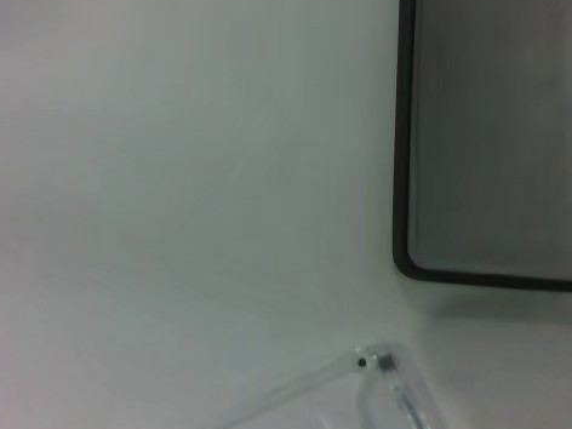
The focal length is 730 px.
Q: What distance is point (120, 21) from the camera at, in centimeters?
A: ~24.9cm
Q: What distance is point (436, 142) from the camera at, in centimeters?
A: ~24.6cm
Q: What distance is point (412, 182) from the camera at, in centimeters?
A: ~24.3cm
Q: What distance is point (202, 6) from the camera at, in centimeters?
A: ~25.3cm
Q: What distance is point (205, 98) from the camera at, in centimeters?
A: ~24.7cm
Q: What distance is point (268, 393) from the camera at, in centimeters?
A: ~22.8cm
